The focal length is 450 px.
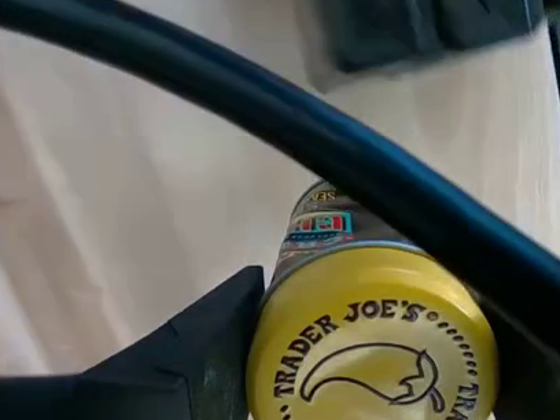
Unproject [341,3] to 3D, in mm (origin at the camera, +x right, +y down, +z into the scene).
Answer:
(17, -57, 123)

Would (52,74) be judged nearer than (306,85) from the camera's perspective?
No

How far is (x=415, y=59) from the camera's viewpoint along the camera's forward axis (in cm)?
12.6

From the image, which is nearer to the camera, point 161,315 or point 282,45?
point 282,45

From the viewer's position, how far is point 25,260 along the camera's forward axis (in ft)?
0.88

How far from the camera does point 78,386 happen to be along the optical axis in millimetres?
40

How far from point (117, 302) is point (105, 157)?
8.5 cm

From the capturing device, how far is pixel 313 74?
8.03 inches

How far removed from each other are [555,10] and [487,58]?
80 mm

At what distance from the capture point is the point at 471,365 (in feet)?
0.25

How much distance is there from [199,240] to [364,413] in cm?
19.7

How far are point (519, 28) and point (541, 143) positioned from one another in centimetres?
10.8

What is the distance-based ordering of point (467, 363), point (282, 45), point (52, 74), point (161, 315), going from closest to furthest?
point (467, 363) < point (282, 45) < point (52, 74) < point (161, 315)

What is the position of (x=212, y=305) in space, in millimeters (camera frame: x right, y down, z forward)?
(-12, 18, 84)

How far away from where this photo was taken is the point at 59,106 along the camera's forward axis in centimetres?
25.1

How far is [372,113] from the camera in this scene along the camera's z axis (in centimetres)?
20.7

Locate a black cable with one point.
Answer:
[286, 139]

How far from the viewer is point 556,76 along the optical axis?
20.5cm
